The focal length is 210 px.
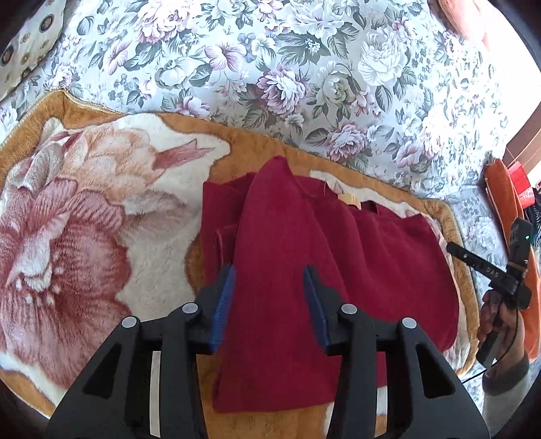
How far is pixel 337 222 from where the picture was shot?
0.728 ft

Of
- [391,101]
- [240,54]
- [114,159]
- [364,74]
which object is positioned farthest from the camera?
[391,101]

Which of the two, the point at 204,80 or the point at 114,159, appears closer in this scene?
the point at 114,159

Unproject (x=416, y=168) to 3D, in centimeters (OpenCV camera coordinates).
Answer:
(34.2, -12.3, 38.2)

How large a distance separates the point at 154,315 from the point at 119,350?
10.8 cm

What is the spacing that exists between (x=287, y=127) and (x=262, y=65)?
117 millimetres

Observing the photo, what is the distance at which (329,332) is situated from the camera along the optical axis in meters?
0.069

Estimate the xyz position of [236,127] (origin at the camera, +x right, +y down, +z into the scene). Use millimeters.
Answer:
(-53, -161, 328)

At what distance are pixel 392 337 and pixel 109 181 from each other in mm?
283

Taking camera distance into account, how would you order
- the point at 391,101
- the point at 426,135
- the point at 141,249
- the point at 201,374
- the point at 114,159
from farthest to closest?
1. the point at 426,135
2. the point at 391,101
3. the point at 114,159
4. the point at 141,249
5. the point at 201,374

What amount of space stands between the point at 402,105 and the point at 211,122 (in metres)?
0.371

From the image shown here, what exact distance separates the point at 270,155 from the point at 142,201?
0.204m

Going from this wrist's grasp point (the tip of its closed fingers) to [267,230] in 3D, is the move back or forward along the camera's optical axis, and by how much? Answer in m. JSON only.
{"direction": "forward", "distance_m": 0.038}

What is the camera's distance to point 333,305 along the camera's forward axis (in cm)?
8.2

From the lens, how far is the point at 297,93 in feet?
0.943

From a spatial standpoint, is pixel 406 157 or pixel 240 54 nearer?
pixel 240 54

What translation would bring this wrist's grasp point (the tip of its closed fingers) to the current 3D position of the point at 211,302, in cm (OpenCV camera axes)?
(-2.5, 0.1, -4.5)

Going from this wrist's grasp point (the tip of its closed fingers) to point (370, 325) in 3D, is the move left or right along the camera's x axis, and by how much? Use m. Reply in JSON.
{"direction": "right", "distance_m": 0.039}

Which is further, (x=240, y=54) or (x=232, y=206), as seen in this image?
(x=240, y=54)

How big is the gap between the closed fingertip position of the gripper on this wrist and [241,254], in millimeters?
33

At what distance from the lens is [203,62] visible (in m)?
0.244

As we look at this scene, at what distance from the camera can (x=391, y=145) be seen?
35.3 cm

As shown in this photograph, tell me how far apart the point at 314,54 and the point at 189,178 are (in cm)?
27.7

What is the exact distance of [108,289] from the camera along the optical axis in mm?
138

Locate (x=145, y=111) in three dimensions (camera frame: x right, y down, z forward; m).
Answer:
(-0.216, -0.194, 0.286)

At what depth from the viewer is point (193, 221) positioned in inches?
8.24

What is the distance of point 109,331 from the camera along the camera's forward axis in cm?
11.9
